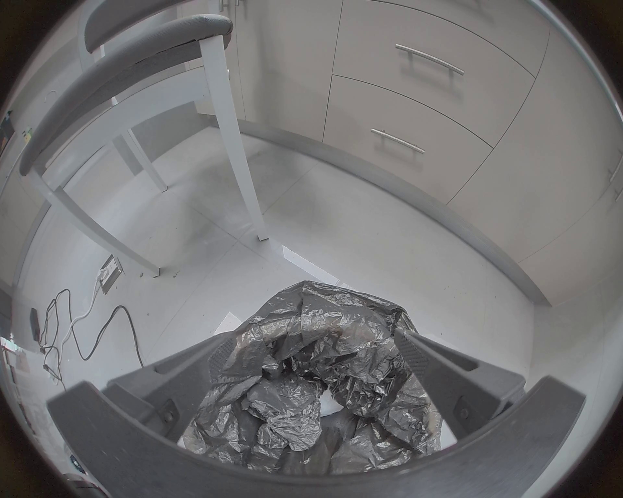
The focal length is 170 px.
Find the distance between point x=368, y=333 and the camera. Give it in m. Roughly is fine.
0.13 metres.
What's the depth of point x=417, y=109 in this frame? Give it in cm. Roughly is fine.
29 centimetres.
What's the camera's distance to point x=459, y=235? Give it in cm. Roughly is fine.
52 centimetres.
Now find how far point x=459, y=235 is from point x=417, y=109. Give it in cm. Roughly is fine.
48 centimetres.
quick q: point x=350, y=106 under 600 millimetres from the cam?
Yes.
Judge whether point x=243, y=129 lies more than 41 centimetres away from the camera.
Yes.
